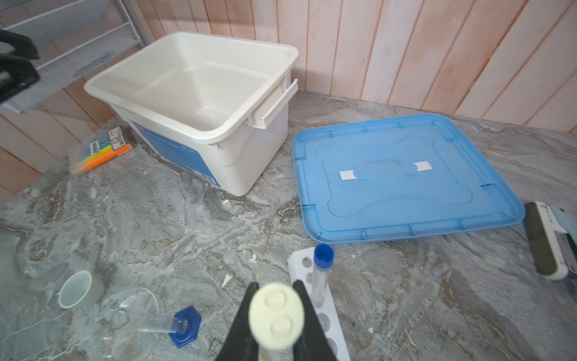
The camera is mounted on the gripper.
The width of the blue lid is 13.4 in.
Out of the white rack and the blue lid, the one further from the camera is the blue lid.
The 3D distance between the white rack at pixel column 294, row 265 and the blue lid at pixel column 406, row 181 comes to 10.0 in.
